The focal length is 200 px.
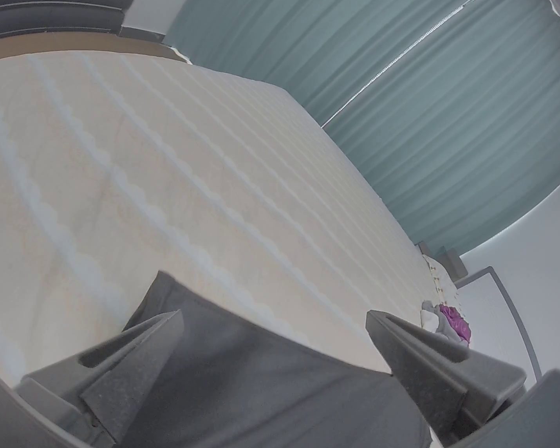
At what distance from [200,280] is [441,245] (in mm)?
2152

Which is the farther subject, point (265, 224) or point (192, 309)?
point (265, 224)

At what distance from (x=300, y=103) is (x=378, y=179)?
83.1 centimetres

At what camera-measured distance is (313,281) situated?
0.281 m

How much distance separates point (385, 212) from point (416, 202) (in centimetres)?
63.6

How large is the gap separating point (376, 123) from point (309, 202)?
49.00 inches

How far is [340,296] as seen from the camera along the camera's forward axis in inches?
12.11

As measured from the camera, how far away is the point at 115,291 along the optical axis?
0.379ft

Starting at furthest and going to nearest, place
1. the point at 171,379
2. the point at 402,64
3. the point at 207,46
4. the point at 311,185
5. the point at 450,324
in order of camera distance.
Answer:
1. the point at 207,46
2. the point at 402,64
3. the point at 450,324
4. the point at 311,185
5. the point at 171,379

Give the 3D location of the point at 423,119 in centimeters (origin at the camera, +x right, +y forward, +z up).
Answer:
(101.3, 113.9, 72.4)

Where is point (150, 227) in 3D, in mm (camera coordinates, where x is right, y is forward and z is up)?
(-114, 161, -4)

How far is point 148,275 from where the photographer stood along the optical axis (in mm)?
140

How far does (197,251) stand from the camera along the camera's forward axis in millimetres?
184

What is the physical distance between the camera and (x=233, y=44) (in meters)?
1.269

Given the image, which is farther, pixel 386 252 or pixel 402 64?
pixel 402 64

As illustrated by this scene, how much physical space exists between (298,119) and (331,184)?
0.410 meters

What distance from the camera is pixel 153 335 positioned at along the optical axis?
6.8cm

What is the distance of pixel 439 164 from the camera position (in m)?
1.254

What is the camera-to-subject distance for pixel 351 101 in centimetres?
124.7

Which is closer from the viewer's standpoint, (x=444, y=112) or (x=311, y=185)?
(x=311, y=185)

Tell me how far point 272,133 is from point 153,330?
0.510 meters

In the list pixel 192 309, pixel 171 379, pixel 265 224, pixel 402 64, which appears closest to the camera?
pixel 171 379

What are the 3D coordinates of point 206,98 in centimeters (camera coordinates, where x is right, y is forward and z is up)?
(-15.1, 36.4, 26.1)
